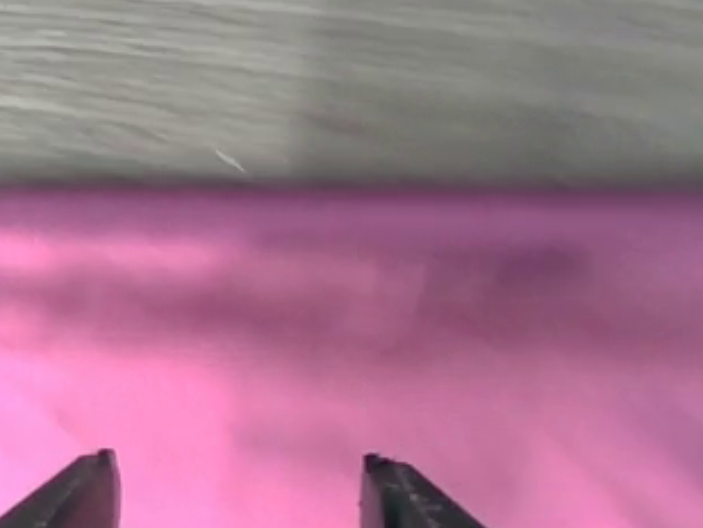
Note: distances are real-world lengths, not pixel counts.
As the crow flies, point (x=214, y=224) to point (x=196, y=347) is 3 cm.
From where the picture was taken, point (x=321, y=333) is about 18 cm away.
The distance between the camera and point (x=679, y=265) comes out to 16 cm.
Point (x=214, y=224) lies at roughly 18 cm from the camera.
